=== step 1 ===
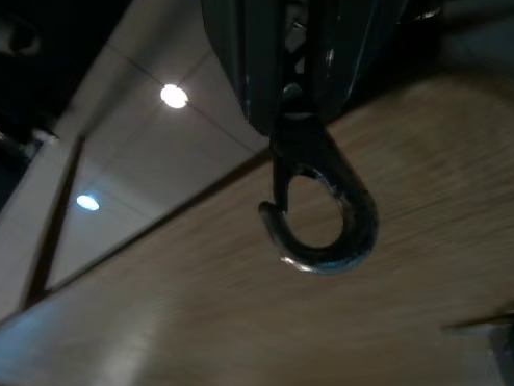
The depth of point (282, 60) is 3.2 inches.
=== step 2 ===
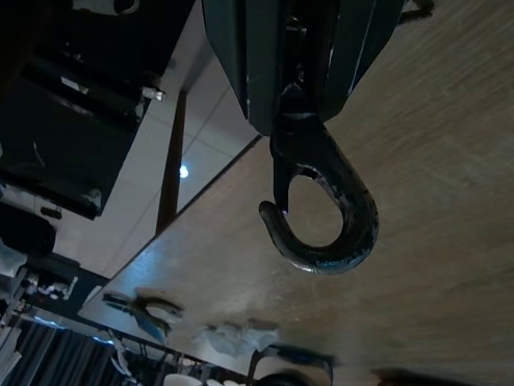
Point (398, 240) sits 13.0 inches from the camera.
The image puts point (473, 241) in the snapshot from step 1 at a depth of 5.8 inches.
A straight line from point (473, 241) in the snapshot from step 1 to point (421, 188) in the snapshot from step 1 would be 1.4 inches long.
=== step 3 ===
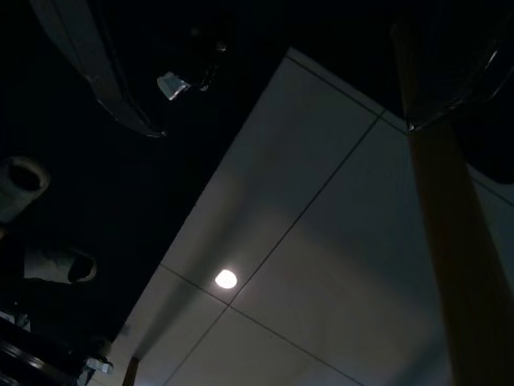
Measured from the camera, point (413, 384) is 40.7 inches away.
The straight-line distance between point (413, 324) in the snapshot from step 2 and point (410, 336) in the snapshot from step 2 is 2.2 inches.
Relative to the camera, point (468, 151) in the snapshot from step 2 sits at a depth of 8.9 inches.
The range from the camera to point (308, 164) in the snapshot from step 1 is 3.5 inches.
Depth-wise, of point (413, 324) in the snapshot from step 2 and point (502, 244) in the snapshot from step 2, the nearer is point (502, 244) in the snapshot from step 2.
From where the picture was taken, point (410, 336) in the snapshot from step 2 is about 21.2 inches away.
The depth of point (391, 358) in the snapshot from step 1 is 9.9 inches.
